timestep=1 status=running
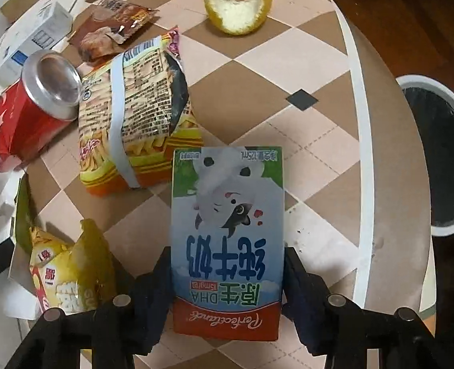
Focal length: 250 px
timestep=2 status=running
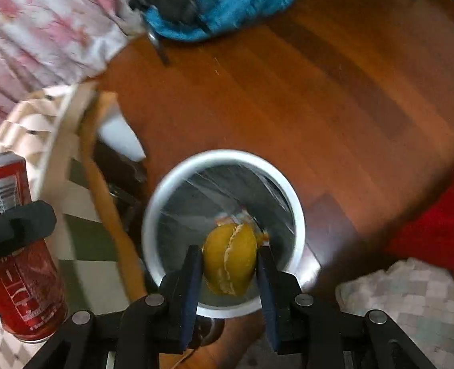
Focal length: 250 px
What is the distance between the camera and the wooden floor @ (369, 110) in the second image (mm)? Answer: 605 millimetres
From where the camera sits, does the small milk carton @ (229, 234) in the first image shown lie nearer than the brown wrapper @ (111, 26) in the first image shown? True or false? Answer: True
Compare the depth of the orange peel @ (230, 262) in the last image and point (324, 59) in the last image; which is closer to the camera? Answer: The orange peel @ (230, 262) in the last image
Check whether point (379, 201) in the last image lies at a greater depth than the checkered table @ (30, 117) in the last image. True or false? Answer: True
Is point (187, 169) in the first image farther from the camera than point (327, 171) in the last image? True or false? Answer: False
